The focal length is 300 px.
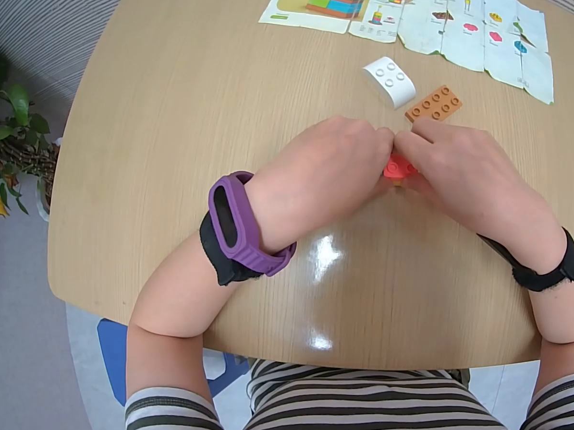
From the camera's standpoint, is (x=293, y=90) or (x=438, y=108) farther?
(x=293, y=90)

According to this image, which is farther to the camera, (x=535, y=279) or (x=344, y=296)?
(x=344, y=296)

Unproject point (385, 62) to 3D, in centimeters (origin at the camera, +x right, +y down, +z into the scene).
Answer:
(10.0, -16.9, 28.0)

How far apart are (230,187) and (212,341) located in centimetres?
21.2

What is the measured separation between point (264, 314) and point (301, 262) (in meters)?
0.070

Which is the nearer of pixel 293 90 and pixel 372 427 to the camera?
pixel 372 427

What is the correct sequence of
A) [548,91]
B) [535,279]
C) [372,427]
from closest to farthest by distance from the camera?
1. [535,279]
2. [372,427]
3. [548,91]

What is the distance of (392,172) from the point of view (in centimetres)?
24.3

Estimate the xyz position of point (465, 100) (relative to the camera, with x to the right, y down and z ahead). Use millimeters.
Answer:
(199, -137, 279)

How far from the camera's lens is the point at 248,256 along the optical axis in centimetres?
17.1

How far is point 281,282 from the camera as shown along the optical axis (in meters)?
0.300

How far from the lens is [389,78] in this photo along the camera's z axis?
0.276m

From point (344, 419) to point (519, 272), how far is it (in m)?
0.192

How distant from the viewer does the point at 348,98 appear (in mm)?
304

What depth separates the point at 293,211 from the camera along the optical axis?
0.174 meters

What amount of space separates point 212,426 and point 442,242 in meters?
0.278

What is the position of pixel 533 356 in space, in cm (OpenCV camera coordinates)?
(29.3, 17.7, 23.7)

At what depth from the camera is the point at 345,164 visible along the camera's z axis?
0.181 metres

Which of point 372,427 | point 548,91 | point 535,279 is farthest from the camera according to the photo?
point 548,91

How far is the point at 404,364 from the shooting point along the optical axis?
269 millimetres

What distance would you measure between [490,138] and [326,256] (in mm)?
189

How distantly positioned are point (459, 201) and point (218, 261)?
16.3cm

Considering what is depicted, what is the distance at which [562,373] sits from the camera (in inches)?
6.37
